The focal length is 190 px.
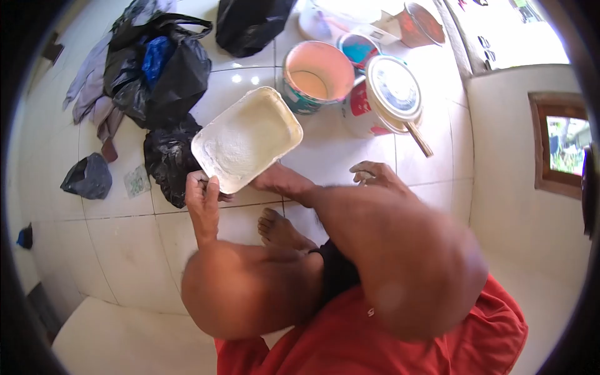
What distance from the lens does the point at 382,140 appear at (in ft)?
1.932

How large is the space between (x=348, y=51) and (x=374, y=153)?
349 mm

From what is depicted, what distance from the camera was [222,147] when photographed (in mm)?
382

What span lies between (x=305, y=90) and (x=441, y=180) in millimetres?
689

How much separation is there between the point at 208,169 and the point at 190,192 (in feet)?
0.217

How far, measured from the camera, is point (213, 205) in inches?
12.09

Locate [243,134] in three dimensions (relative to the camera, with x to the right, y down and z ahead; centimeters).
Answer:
(-12.6, -11.9, 38.2)

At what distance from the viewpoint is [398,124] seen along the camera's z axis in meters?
0.399

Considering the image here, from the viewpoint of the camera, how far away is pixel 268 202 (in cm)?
52.1

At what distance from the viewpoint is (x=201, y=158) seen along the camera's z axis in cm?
32.9

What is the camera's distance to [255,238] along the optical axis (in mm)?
523

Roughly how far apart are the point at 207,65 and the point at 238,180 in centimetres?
33.5

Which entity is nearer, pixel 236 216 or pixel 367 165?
pixel 367 165

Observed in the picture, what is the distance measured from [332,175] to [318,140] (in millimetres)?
115

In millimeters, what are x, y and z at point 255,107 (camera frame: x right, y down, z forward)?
(-101, -177, 376)

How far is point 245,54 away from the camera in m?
0.438

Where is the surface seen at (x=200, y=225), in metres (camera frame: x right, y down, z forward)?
(-0.176, 0.059, 0.295)

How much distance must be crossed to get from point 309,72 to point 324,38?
12.9cm

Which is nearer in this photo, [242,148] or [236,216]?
[242,148]

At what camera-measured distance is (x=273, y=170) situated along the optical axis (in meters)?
0.460
